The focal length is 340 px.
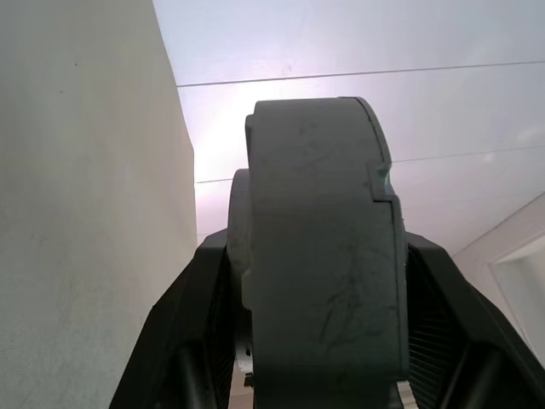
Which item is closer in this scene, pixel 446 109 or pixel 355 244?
pixel 355 244

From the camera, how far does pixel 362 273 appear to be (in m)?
0.066

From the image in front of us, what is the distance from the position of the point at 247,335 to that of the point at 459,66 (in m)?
0.934

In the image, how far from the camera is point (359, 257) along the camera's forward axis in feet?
0.220

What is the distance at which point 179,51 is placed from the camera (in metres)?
0.686

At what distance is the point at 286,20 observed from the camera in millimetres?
667

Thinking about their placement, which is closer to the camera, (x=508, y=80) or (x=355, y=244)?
(x=355, y=244)

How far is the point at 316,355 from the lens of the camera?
2.44 inches

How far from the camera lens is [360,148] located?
7.9 centimetres

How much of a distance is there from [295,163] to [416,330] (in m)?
0.047

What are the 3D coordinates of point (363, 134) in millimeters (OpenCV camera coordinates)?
(22, -18, 82)

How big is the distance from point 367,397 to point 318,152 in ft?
0.170

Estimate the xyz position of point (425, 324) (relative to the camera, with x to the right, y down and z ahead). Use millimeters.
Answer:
(33, 26, 72)

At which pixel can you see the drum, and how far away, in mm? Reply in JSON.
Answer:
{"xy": [324, 256], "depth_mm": 67}

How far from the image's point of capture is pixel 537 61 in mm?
824

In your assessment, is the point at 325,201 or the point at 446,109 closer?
the point at 325,201

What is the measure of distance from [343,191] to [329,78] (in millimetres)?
775

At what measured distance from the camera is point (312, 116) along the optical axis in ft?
0.277
